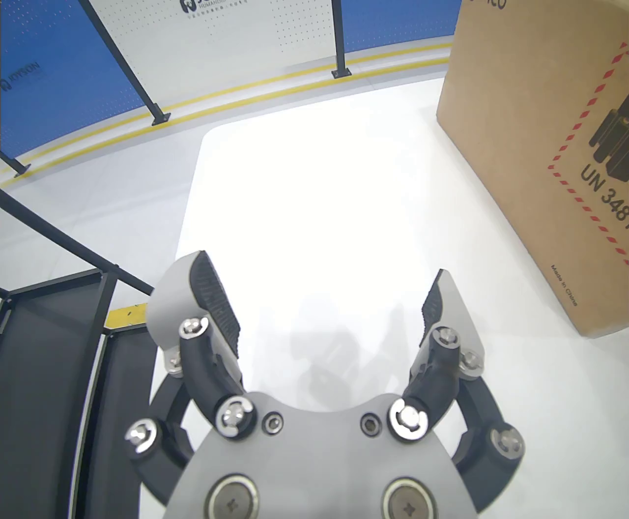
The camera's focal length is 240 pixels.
Camera-to-surface at (473, 92) range in inches? Answer in a sentence.
Answer: The surface at (473, 92) sits about 8.8in away.
Between the surface at (369, 143) and the surface at (259, 226), how far is it in inches? Tell me briefly.
Answer: approx 7.2in
Is the surface at (369, 143) more distant from the camera than 20in?
Answer: no
The surface at (90, 111): less than 30in from camera?
Answer: no
What is the depth value of the surface at (263, 21) in inches? Tell me briefly.
Answer: 57.1in, roughly.
Depth to the surface at (486, 196), please. I need it in inches. Tell me briefly.
Answer: 9.3in, roughly.
how far apart the surface at (158, 178) and the surface at (473, 92)
I need it in inches. Tell me briefly.
Answer: Estimated: 67.4in.
From the camera, how far is the surface at (158, 178) in inches? Tell me briefly.
Answer: Around 56.3in.
